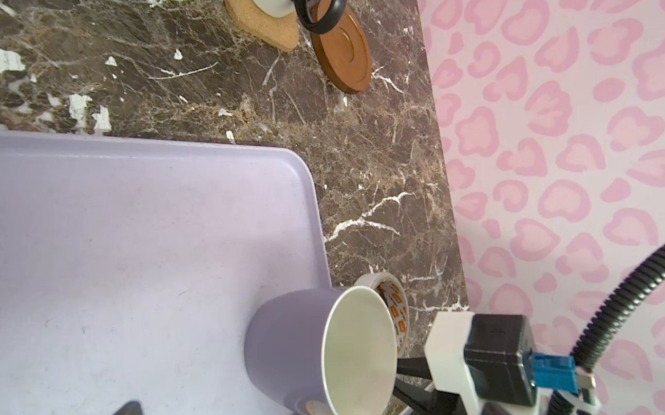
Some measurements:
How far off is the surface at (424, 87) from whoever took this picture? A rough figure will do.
approximately 64 cm
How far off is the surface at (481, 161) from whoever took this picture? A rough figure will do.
approximately 70 cm
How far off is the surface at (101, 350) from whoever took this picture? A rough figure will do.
approximately 19 cm
